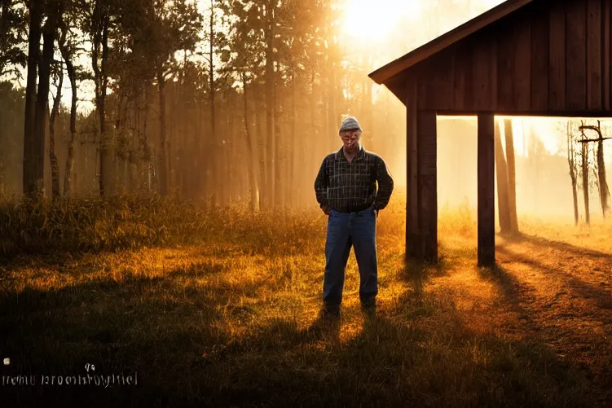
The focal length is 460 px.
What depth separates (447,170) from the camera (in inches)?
2959

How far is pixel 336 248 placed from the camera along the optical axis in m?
5.68

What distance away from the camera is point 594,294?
6666mm

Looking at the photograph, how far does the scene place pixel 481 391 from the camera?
346cm

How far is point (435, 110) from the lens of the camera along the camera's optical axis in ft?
29.9

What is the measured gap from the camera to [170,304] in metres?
6.16

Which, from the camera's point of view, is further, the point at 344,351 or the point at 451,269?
the point at 451,269

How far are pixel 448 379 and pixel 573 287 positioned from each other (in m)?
4.67

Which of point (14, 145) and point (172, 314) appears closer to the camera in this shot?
point (172, 314)

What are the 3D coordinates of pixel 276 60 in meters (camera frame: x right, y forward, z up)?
(-1.69, 26.46, 8.29)

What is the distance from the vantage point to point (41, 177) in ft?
60.1

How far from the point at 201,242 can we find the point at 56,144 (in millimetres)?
63391

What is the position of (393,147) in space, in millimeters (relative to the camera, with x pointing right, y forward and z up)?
(10855, 56901, 6996)

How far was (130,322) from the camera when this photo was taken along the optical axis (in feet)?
17.3

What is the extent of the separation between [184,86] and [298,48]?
45.5 ft

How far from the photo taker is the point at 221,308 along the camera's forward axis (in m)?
5.92

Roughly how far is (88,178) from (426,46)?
5396cm

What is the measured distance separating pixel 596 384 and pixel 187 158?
46.8 meters

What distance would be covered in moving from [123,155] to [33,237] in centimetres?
1258

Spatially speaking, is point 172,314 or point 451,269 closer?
point 172,314

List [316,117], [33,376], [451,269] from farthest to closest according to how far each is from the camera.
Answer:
[316,117]
[451,269]
[33,376]

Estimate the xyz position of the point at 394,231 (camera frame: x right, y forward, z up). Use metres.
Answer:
(2.75, 14.14, -0.86)

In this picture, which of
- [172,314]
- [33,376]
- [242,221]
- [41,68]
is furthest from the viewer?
[41,68]
